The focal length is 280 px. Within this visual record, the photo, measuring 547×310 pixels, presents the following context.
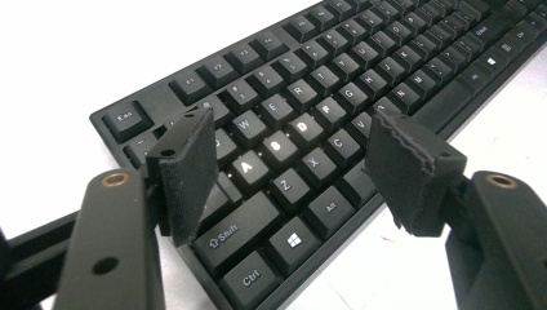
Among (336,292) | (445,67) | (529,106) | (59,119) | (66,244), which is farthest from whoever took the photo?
(529,106)

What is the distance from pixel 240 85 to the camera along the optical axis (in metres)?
0.155

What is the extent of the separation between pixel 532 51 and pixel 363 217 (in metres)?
0.202

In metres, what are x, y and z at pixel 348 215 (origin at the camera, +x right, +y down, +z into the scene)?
(0.035, 0.028, 0.131)

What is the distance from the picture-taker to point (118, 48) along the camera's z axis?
0.604 ft

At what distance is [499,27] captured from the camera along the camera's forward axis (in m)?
0.210

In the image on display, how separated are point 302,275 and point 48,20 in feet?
0.752

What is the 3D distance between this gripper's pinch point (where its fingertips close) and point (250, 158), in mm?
33

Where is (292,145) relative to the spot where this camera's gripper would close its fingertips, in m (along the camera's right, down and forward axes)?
(0.005, 0.000, 0.034)

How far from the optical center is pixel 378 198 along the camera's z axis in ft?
0.461

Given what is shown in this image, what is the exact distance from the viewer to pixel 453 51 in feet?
0.625

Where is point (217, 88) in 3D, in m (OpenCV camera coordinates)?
(-0.031, -0.037, 0.156)

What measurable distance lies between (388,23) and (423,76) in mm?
52

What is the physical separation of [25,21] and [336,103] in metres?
0.211

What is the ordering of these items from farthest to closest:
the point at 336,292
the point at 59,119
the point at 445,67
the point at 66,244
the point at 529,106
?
the point at 529,106
the point at 445,67
the point at 59,119
the point at 336,292
the point at 66,244

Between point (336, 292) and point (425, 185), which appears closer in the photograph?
point (425, 185)

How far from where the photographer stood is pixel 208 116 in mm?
103

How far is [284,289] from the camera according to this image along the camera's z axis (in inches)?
4.58

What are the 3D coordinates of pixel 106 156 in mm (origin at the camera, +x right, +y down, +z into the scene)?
(-90, 1, 150)

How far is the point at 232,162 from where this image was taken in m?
0.139

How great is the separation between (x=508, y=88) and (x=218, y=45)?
0.717 feet

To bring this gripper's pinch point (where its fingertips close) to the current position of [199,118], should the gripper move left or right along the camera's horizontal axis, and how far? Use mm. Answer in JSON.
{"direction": "left", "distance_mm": 31}

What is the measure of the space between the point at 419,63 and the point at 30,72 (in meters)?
0.244

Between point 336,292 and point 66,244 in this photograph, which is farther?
point 336,292

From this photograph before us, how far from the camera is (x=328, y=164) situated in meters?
0.140

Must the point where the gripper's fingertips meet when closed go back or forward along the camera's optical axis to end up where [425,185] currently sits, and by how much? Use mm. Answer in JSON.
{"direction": "back", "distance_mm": 33}

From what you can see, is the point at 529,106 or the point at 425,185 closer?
the point at 425,185
